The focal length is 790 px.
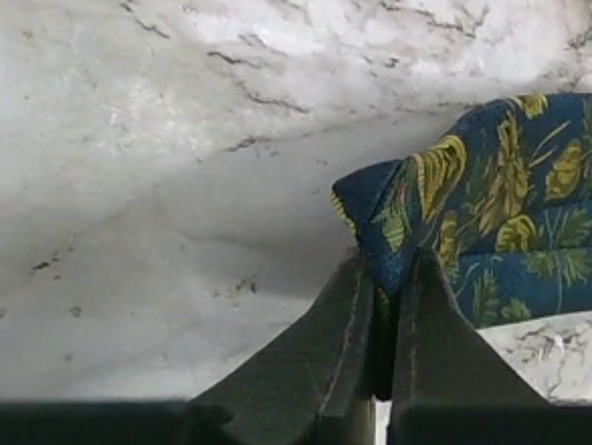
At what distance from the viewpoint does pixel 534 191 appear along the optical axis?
231 millimetres

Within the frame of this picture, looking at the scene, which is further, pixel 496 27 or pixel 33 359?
pixel 496 27

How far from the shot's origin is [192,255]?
0.621ft

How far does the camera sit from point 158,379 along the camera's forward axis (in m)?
0.186

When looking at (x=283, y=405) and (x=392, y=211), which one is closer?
(x=283, y=405)

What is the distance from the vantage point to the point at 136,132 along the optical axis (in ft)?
0.595

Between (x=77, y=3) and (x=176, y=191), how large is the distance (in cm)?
4.6

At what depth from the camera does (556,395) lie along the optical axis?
255 millimetres

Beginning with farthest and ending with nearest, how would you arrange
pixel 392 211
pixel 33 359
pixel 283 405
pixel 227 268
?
1. pixel 227 268
2. pixel 33 359
3. pixel 392 211
4. pixel 283 405

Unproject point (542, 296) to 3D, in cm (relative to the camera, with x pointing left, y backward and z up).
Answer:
(-7.6, -23.8, -2.3)

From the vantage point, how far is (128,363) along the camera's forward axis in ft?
0.598

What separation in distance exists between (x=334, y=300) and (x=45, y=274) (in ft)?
0.260

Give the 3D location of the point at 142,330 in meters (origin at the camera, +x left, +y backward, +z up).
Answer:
(0.033, -0.184, -0.023)

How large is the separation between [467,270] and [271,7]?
8.8 cm

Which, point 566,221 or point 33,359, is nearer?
point 33,359

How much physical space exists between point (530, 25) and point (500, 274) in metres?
0.083

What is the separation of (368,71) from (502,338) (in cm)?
9.3

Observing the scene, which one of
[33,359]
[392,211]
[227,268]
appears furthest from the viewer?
[227,268]

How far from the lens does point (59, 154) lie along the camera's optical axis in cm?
17.3

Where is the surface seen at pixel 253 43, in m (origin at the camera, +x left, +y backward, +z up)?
(0.010, -0.195, 0.044)

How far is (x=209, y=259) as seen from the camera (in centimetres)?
19.1

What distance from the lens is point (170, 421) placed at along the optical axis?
0.041 meters

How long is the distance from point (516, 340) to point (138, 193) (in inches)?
5.05
